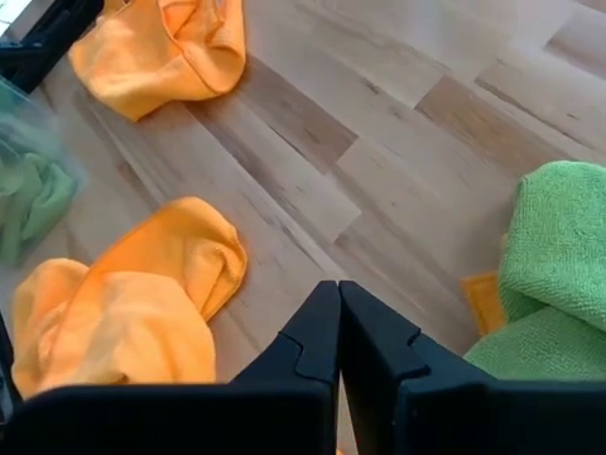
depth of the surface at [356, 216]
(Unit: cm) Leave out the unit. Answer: 33
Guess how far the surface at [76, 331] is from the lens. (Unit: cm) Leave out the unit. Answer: 36
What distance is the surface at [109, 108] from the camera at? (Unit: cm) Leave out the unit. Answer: 50
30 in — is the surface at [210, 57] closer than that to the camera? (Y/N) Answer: Y
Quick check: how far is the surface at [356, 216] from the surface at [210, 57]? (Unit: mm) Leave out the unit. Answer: 245
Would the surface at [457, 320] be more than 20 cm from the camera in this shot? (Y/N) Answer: Y
